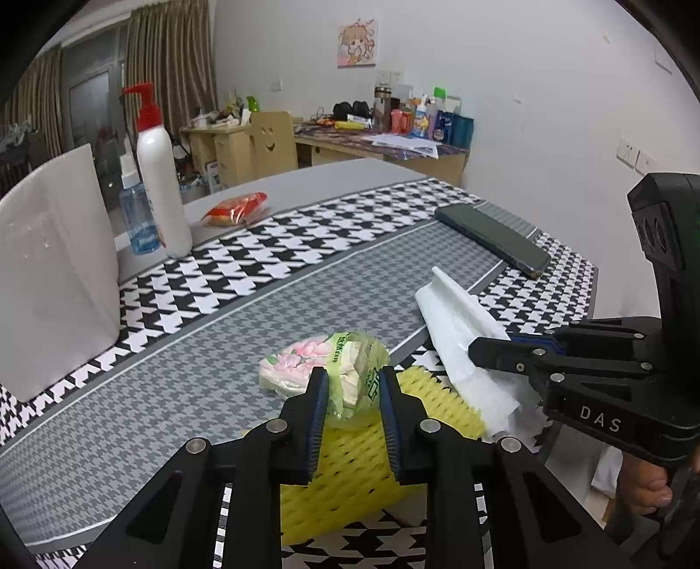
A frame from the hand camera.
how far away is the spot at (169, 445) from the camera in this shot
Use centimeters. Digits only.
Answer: 11.8
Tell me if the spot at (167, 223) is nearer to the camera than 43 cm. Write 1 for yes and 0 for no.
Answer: 1
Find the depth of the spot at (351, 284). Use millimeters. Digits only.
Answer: 231
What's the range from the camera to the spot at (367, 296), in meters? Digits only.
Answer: 0.222
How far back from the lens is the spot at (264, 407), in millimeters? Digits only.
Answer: 147
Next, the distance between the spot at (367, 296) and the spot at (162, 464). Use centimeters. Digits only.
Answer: 19.7
